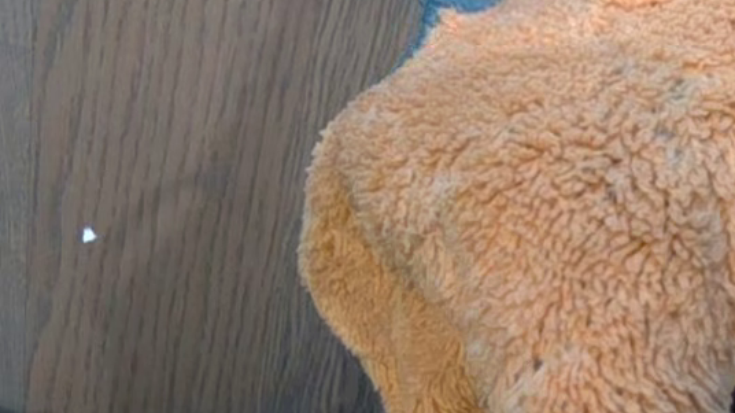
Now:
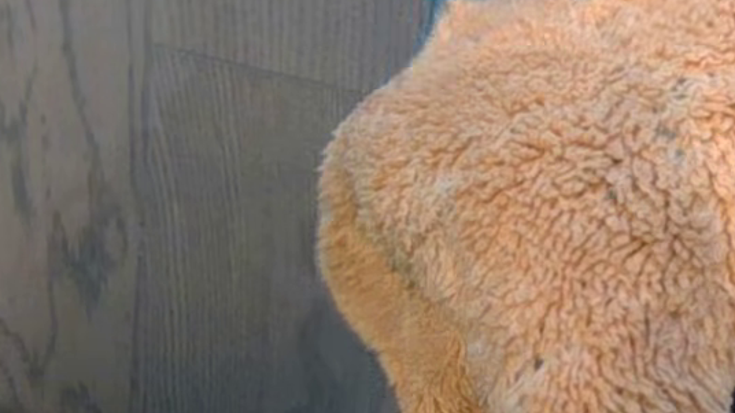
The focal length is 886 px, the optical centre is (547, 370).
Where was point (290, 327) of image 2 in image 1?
out of view
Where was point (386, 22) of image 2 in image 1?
out of view
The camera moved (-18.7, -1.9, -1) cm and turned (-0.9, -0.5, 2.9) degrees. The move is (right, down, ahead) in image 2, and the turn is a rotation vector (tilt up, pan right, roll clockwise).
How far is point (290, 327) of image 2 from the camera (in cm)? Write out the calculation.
Same point in image 1: out of view, so can't triangulate
Estimated depth ≈ 47.0 cm
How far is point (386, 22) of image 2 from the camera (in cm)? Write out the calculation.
Same point in image 1: out of view, so can't triangulate
Estimated depth ≈ 39.4 cm
